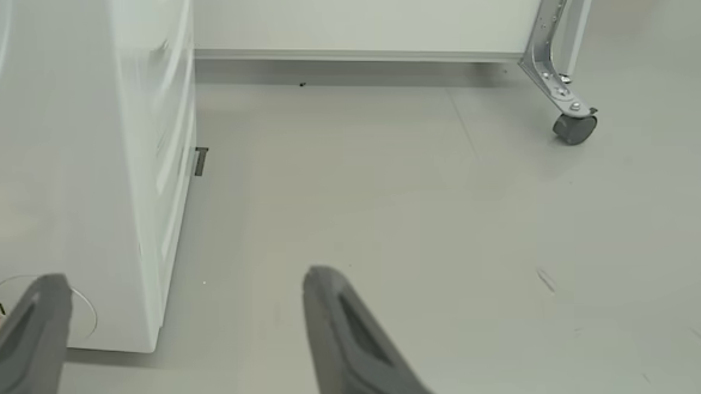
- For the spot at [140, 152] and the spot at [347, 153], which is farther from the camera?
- The spot at [347, 153]
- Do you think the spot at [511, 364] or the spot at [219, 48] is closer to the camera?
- The spot at [511, 364]
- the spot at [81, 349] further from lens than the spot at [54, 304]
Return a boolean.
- True
